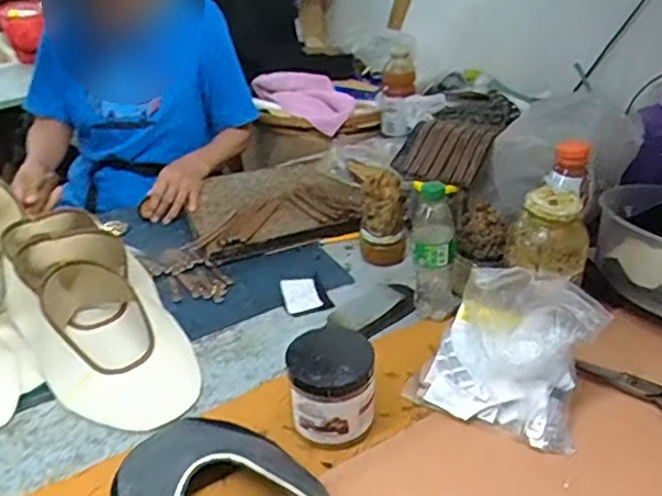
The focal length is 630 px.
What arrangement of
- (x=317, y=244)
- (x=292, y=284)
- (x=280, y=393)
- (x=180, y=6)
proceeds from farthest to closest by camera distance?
(x=180, y=6), (x=317, y=244), (x=292, y=284), (x=280, y=393)

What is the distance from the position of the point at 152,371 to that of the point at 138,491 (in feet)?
0.529

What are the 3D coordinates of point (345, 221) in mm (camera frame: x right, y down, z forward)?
(23, -43, 1009)

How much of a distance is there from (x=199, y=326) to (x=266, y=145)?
0.683 metres

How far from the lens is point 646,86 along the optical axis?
1.034 metres

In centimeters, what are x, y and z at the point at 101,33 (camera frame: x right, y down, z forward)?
(-42.9, -40.1, 117.9)

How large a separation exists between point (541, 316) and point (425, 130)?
0.393 m

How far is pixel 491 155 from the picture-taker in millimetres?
939

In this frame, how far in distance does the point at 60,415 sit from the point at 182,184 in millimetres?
485

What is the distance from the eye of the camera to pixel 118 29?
1177 mm

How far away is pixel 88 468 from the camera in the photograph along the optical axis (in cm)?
65.5

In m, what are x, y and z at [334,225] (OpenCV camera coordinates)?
(0.005, -0.036, 1.011)

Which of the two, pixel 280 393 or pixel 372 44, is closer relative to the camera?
pixel 280 393

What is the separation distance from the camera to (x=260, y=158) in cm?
148.0

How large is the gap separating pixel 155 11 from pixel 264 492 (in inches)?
35.69

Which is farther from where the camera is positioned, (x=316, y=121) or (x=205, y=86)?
(x=316, y=121)

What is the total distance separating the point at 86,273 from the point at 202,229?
24.8 centimetres

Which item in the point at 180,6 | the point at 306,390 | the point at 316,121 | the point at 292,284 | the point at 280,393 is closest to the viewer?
the point at 306,390

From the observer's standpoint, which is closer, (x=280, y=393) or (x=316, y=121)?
(x=280, y=393)

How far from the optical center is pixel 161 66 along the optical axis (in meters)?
1.210

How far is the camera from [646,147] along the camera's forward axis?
88.5 centimetres

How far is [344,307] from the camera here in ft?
2.806

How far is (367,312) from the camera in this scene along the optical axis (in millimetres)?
842
